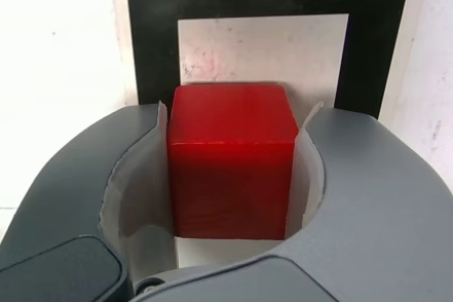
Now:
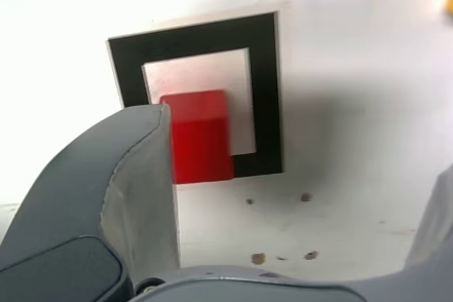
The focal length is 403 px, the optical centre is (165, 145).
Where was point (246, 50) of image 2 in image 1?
[346, 19]
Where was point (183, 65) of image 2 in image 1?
[241, 30]
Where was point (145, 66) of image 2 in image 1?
[179, 24]
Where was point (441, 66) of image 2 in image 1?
out of view
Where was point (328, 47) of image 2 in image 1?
out of view
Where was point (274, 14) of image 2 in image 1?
out of view
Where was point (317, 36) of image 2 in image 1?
out of view
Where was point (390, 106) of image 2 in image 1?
out of view
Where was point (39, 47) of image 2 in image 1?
out of view
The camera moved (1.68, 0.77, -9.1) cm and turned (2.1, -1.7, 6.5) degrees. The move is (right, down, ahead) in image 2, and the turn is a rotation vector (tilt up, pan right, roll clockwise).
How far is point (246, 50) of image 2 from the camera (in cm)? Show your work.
In image 1: (346, 19)
Lens distortion: small
With the camera's turn undone = (346, 19) rotated by (-2.1, 1.7, -6.5) degrees = (344, 13)
Disparity in x = 344 - 246 = 98 px
Pixels from centre = 344 - 165 = 179 px
Depth = (focal length × move right - pixels from centre × move ahead) / disparity = (403 × 1.68 - 179 × (-9.1)) / 98 = (677.04 - (-1628.9)) / 98 = 2305.94 / 98 = 23.5 cm
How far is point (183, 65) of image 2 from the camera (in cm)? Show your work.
In image 1: (241, 30)
Lens distortion: small
With the camera's turn undone = (241, 30) rotated by (-2.1, 1.7, -6.5) degrees = (240, 37)
Disparity in x = 240 - 183 = 57 px
Pixels from centre = 240 - 165 = 75 px
Depth = (focal length × move right - pixels from centre × move ahead) / disparity = (403 × 1.68 - 75 × (-9.1)) / 57 = (677.04 - (-682.5)) / 57 = 1359.54 / 57 = 23.9 cm
